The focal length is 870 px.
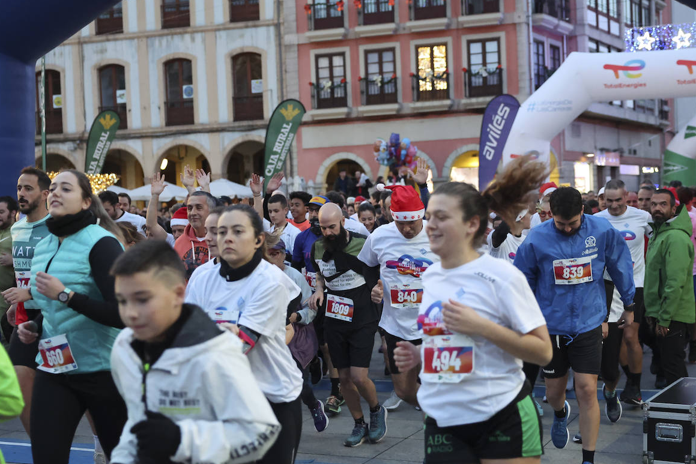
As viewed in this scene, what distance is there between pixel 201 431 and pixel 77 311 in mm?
1800

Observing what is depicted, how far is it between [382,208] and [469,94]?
2085 centimetres

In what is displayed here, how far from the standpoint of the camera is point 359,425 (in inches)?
284

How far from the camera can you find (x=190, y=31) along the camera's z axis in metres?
33.1

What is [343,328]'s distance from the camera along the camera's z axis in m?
7.31

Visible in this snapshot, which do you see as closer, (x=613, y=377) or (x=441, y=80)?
(x=613, y=377)

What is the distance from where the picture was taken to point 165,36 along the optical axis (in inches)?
1313

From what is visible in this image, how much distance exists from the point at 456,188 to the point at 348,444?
403cm

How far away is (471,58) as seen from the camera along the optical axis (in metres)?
31.8

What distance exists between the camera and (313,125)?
32.6m

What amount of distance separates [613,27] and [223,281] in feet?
121

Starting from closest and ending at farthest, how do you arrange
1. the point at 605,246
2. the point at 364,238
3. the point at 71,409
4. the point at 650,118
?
the point at 71,409
the point at 605,246
the point at 364,238
the point at 650,118

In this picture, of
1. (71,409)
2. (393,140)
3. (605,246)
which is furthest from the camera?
(393,140)

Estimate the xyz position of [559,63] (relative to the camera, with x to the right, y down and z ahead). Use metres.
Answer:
(8.09, -6.43, 33.61)

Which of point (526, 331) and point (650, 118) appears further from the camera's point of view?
point (650, 118)

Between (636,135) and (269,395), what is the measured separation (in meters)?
38.3

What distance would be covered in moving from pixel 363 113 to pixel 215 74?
19.1 ft

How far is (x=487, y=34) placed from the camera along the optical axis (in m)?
31.7

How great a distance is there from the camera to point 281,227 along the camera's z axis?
29.7 ft

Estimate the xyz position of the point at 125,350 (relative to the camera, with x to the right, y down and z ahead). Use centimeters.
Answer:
(-73, 39, 285)

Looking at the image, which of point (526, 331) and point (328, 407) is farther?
point (328, 407)

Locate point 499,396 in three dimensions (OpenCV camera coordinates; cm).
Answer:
(59, 64, 339)

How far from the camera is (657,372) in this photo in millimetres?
9416
